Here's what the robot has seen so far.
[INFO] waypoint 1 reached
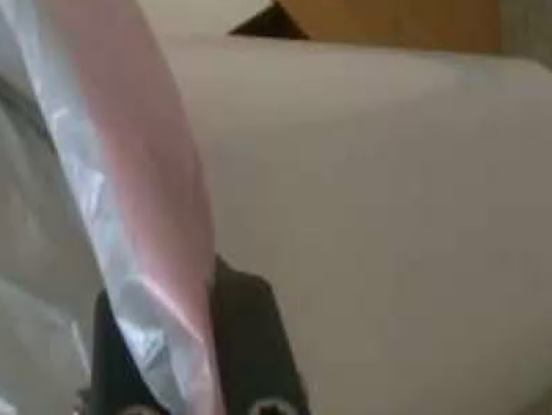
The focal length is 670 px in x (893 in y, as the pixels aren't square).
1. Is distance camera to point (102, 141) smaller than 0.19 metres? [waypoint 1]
yes
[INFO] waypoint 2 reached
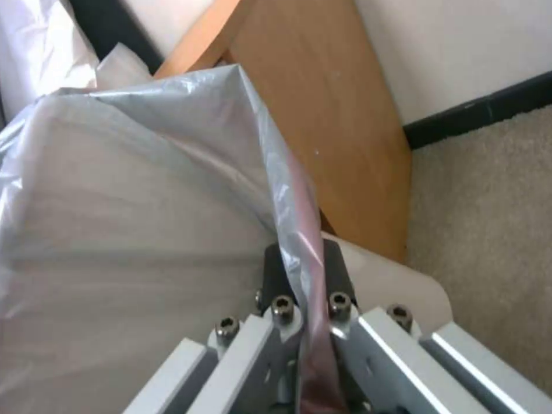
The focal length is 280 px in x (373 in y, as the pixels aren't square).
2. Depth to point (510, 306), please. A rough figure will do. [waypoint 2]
Estimated at 0.40 metres.
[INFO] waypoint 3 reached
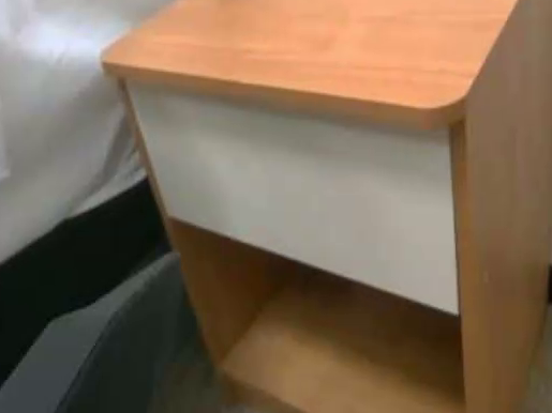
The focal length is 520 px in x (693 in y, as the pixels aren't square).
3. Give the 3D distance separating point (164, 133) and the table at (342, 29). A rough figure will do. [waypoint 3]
Around 0.21 metres, point to point.
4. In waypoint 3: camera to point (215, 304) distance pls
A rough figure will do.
The camera is 0.74 metres from point (215, 304).
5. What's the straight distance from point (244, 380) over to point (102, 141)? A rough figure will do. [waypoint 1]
That's roughly 0.04 metres.
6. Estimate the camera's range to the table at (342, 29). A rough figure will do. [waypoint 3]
Somewhere near 0.46 metres.
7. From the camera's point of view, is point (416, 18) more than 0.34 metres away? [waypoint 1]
yes
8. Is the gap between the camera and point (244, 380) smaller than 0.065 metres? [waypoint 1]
no
